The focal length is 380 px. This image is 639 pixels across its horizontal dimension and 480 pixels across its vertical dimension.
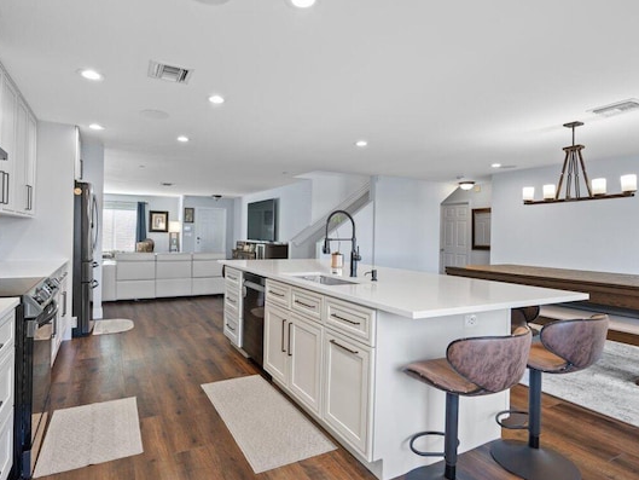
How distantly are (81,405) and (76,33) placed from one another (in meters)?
2.43

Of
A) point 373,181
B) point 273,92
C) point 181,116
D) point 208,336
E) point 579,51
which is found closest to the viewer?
point 579,51

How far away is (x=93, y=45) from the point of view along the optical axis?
217 cm

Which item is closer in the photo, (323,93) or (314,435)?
(314,435)

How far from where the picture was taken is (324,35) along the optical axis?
2.13 meters

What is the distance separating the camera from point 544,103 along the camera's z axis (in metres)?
3.29

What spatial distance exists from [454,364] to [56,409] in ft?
8.62

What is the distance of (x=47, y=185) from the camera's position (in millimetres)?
3749

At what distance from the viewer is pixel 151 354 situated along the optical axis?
146 inches

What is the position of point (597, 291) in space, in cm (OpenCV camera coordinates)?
(276, 52, 404)

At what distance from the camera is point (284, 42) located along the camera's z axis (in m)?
2.19

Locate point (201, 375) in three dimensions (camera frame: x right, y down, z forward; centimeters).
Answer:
(-102, 117, 324)

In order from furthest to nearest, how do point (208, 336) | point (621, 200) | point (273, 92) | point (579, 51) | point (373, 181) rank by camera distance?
point (373, 181), point (621, 200), point (208, 336), point (273, 92), point (579, 51)

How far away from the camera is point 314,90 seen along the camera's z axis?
9.64 feet

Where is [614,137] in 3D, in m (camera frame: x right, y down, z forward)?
(3.23, -1.13, 4.44)

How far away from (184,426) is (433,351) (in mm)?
1613

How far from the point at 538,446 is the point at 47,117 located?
4746 mm

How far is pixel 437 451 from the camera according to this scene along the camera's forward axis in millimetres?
2155

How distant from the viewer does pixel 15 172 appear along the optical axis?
9.43 ft

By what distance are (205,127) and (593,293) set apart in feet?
14.1

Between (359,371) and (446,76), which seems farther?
(446,76)

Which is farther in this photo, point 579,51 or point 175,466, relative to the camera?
point 579,51

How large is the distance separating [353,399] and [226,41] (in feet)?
6.94
